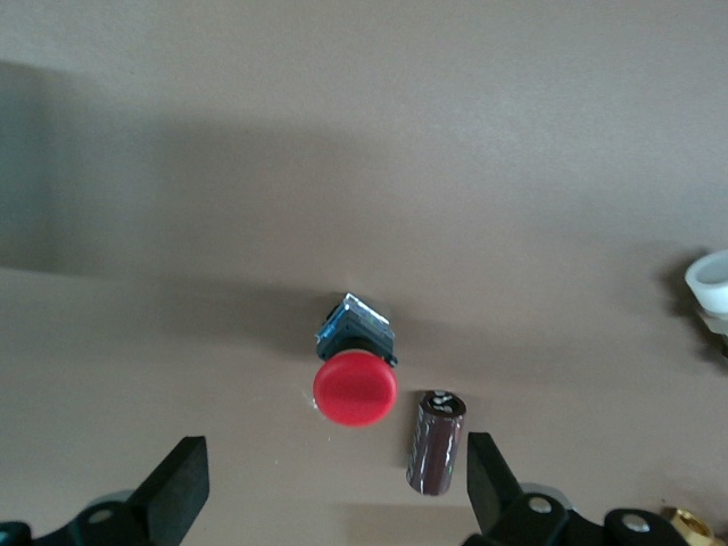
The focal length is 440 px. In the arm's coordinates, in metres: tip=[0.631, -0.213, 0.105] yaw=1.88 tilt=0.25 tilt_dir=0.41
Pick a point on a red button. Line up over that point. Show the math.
Red button: pixel (355, 386)
Spot straight below the gripper: (342, 393)
Gap right in the picture ≈ 0.006 m
Gap up in the picture ≈ 0.003 m
Picture right, in the arm's axes = (cos(yaw), sin(yaw)) = (cos(1.88), sin(1.88)) = (-0.304, 0.953)
Picture up, in the arm's axes = (-sin(yaw), cos(yaw)) = (-0.953, -0.304)
Move = gap right × picture right + gap up × picture up = 0.006 × (-0.304, 0.953) + 0.003 × (-0.953, -0.304) = (-0.005, 0.005) m
Target = tip + move = (0.631, -0.213) + (-0.005, 0.005) = (0.626, -0.208) m
Length of the move = √((-0.005)² + 0.005²) = 0.007 m
Lined up to begin with (within 0.02 m)? 0.007 < 0.02, so yes
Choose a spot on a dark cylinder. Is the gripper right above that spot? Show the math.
Dark cylinder: pixel (440, 414)
Spot straight below the gripper: (342, 393)
Gap right in the picture ≈ 0.055 m
Gap up in the picture ≈ -0.053 m
Picture right, in the arm's axes = (cos(yaw), sin(yaw)) = (cos(1.88), sin(1.88)) = (-0.304, 0.953)
Picture up, in the arm's axes = (-sin(yaw), cos(yaw)) = (-0.953, -0.304)
Move = gap right × picture right + gap up × picture up = 0.055 × (-0.304, 0.953) + (-0.053) × (-0.953, -0.304) = (0.034, 0.069) m
Target = tip + move = (0.631, -0.213) + (0.034, 0.069) = (0.665, -0.144) m
Length of the move = √(0.034² + 0.069²) = 0.077 m
Lined up (within 0.02 m)? 0.077 ≥ 0.02, so no
